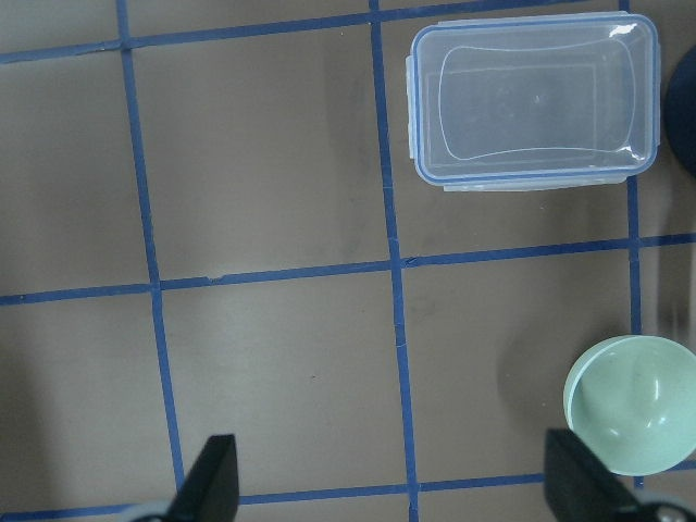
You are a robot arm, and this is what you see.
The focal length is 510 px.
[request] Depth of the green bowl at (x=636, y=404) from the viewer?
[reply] ~0.512 m
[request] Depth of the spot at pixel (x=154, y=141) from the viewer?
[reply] ~0.496 m
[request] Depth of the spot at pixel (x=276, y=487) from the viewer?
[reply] ~0.535 m
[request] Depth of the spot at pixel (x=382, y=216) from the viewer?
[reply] ~0.500 m
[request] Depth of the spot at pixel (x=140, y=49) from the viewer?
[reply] ~0.486 m
